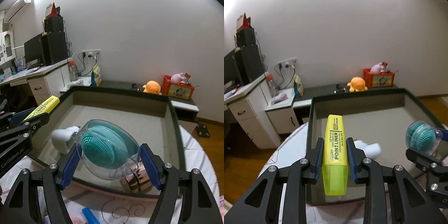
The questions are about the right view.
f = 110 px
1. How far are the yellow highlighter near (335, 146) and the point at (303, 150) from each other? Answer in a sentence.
The distance from the yellow highlighter near (335, 146) to the point at (303, 150) is 5.0 inches.
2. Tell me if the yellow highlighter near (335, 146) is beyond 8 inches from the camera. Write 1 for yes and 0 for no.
0
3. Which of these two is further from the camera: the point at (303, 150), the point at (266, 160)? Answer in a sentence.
Of the point at (303, 150) and the point at (266, 160), the one with the larger depth is the point at (266, 160).
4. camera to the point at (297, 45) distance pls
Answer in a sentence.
Along the camera's viewing axis, the point at (297, 45) is 35.5 inches out.
